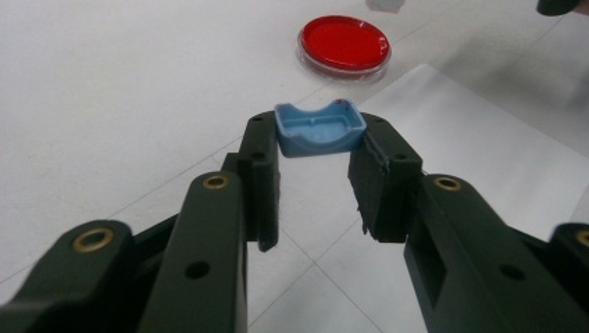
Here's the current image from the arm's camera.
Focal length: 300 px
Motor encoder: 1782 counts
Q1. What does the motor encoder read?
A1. 1782 counts

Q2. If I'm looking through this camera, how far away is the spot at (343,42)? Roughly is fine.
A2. 0.26 m

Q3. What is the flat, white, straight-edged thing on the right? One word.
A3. Paper

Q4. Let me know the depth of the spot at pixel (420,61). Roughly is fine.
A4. 0.27 m

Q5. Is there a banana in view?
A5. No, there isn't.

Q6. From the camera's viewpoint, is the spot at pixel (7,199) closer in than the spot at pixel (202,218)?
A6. no

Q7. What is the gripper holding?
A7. It is holding a small light blue plastic object.

